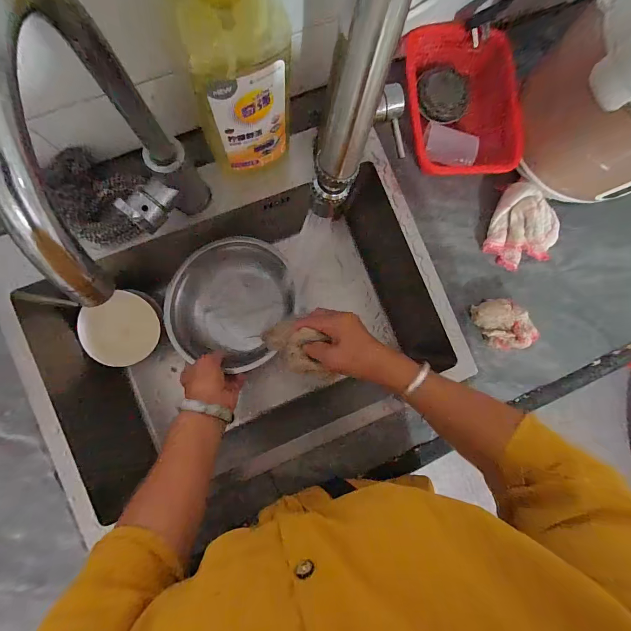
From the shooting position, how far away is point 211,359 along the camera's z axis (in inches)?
17.55

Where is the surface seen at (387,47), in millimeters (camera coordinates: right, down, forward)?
(29, -110, 134)

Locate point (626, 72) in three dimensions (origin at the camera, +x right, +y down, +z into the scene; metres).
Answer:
(0.301, -0.235, 0.317)

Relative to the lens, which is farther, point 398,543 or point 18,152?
point 398,543

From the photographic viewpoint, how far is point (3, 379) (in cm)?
42.7

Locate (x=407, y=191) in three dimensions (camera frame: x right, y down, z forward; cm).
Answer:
(13.7, -18.6, 48.9)

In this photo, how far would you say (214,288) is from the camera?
1.767 ft

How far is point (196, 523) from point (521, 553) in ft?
0.96

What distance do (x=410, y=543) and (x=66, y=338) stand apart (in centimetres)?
54.4

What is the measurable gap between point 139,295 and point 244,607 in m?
0.48

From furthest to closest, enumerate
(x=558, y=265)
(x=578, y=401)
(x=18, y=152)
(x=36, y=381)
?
(x=578, y=401)
(x=558, y=265)
(x=36, y=381)
(x=18, y=152)

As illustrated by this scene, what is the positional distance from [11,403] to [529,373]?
0.73m

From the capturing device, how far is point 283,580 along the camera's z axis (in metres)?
0.23

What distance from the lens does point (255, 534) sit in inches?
10.64

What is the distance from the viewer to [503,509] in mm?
323

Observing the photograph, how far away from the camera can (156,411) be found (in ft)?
2.08

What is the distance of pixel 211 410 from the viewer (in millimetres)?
395

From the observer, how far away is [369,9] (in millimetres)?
127

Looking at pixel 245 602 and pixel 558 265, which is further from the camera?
pixel 558 265

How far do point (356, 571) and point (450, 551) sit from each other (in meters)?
0.07

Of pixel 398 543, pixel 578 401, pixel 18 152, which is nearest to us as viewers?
pixel 18 152

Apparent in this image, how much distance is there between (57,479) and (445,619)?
0.47 metres

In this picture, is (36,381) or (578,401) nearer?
(36,381)
